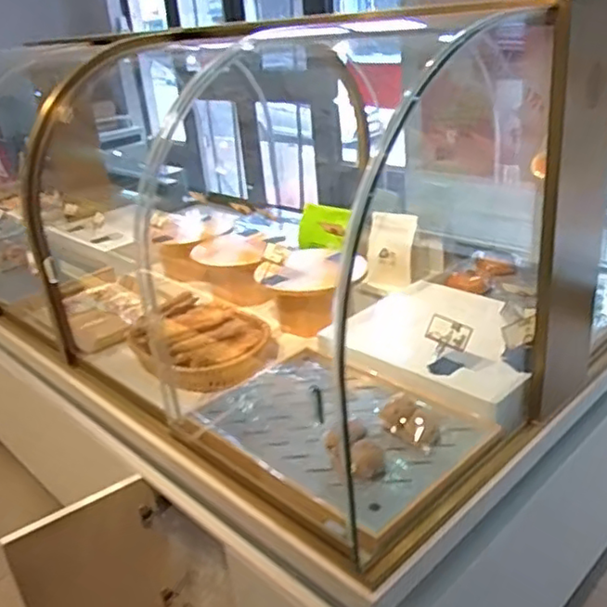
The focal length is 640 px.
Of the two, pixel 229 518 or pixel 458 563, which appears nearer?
pixel 458 563

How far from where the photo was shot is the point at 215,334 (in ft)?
4.692

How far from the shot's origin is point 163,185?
2639mm

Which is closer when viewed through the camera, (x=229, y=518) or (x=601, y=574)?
(x=229, y=518)

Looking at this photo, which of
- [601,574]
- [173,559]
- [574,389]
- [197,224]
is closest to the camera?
[574,389]

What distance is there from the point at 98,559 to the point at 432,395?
2.605 feet

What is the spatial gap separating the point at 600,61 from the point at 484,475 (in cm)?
69.8

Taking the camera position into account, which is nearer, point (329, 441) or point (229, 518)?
point (329, 441)

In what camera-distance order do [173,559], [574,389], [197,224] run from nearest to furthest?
1. [574,389]
2. [173,559]
3. [197,224]

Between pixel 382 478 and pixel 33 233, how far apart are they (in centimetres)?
86.7

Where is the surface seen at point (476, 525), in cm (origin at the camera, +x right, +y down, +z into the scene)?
(29.6, 38.1, 109.1)

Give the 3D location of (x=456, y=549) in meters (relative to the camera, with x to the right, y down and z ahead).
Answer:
(0.256, 0.413, 1.067)

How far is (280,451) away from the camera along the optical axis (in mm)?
1144

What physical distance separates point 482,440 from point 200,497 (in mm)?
665

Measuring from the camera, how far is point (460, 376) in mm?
1211

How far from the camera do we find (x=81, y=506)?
52.74 inches

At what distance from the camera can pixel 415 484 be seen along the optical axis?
3.369ft

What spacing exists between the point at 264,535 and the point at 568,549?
70.1 cm

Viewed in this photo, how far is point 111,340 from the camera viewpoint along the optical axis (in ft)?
5.207

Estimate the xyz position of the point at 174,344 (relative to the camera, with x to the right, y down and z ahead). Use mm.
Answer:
(-283, 90, 1393)

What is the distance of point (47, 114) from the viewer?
1346mm

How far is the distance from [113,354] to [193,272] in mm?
490

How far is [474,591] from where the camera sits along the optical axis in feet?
4.259
